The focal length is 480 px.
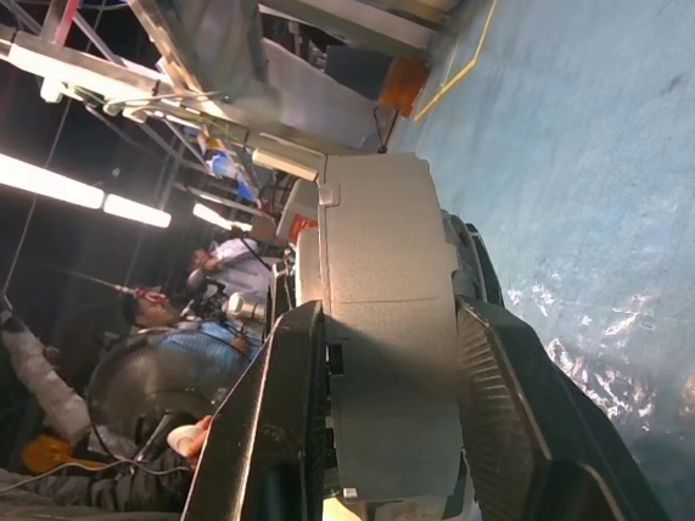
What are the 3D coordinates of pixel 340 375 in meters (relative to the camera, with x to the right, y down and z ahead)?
(-0.001, 0.022, 0.092)

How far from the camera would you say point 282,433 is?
0.064 meters

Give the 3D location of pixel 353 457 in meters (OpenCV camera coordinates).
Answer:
(0.001, 0.040, 0.097)

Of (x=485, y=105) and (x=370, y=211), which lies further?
(x=485, y=105)

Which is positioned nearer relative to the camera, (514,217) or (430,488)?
(430,488)

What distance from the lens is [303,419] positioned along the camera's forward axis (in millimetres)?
66

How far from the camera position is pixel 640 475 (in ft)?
0.199

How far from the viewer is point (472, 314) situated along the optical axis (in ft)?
0.281

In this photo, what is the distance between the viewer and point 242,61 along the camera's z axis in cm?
84.5

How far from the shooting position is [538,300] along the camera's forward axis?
0.834ft

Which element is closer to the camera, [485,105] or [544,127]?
[544,127]

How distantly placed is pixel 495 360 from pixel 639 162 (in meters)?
0.183

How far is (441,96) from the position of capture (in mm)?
743

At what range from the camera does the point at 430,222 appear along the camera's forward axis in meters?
0.102

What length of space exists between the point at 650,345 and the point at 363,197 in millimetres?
126

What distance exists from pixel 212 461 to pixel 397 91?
898 mm

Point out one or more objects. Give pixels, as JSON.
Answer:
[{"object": "person", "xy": [235, 265]}]

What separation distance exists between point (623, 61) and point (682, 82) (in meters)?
0.061
